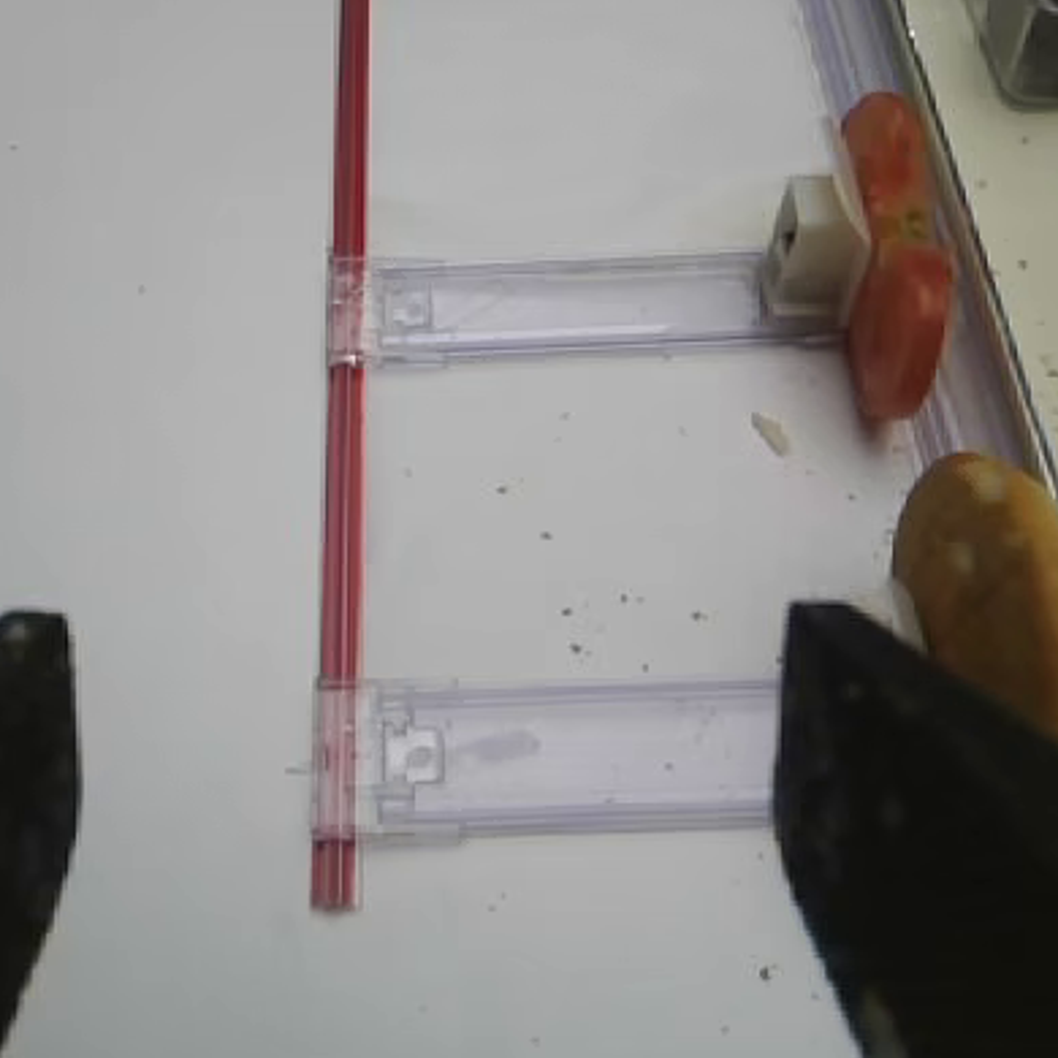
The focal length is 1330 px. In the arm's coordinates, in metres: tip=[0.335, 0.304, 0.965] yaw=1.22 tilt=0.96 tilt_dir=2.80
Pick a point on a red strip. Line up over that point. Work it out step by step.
Red strip: at (340, 603)
Spot straight below the gripper: (437, 1042)
Offset right in the picture ≈ -0.025 m
Offset up in the picture ≈ 0.105 m
Picture right, in the arm's axes = (cos(yaw), sin(yaw)) = (cos(1.22), sin(1.22)) = (0.344, 0.939)
Picture up, in the arm's axes = (-sin(yaw), cos(yaw)) = (-0.939, 0.344)
Move = offset right · picture right + offset up · picture up = -0.025 · (0.344, 0.939) + 0.105 · (-0.939, 0.344) = (-0.107, 0.013) m
New position = tip + move = (0.335, 0.304) + (-0.107, 0.013) = (0.228, 0.317) m
Length of the move = √((-0.107)² + 0.013²) = 0.108 m
Lined up already (within 0.02 m)? 0.108 ≥ 0.02, so no
